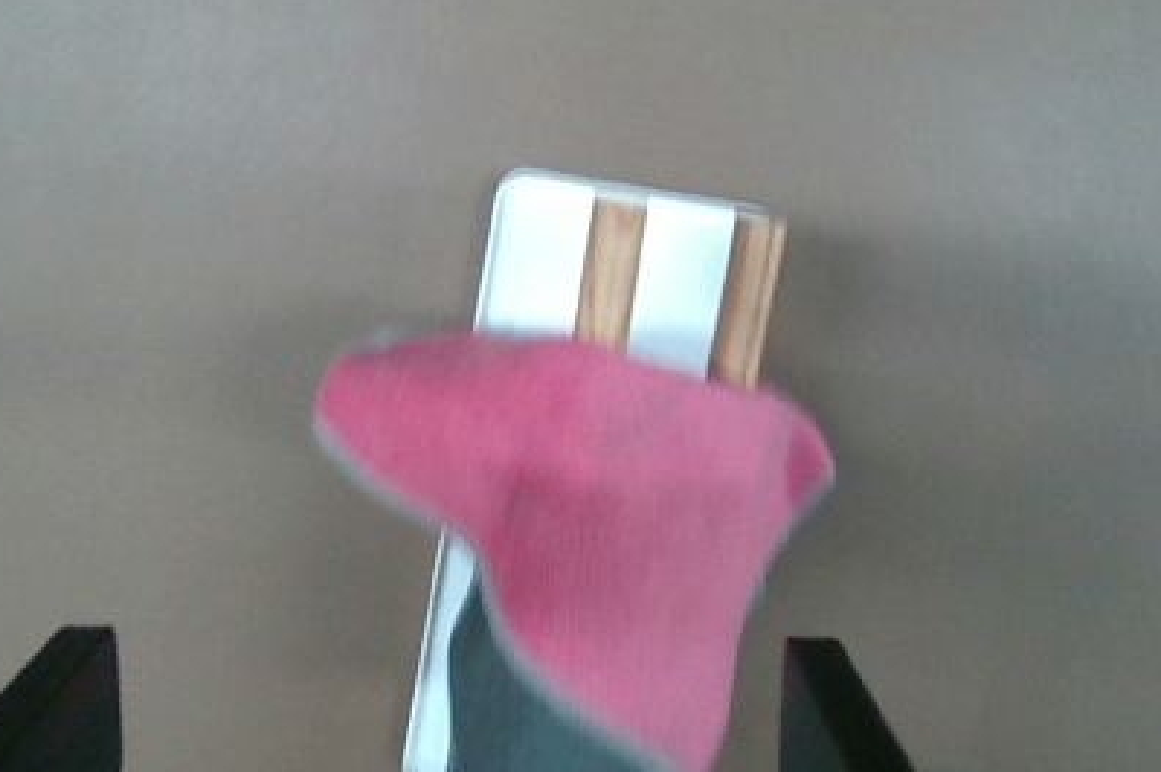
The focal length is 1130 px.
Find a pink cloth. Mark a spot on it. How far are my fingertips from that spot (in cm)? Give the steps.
Where the fingertips would meet: pixel (452, 699), depth ≈ 16.4 cm
Pink cloth: pixel (625, 494), depth ≈ 29.7 cm
Forward = object depth − fingertip depth = 29.7 − 16.4 = 13.3 cm
Right of the fingertips ≈ 3.7 cm
Down from the fingertips ≈ -0.4 cm
Distance = √(forward² + right² + down²) = √(13.3² + 3.7² + (-0.4)²) = 13.8 cm
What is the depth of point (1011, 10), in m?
0.415
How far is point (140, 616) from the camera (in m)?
0.435
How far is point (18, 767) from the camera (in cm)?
12.1
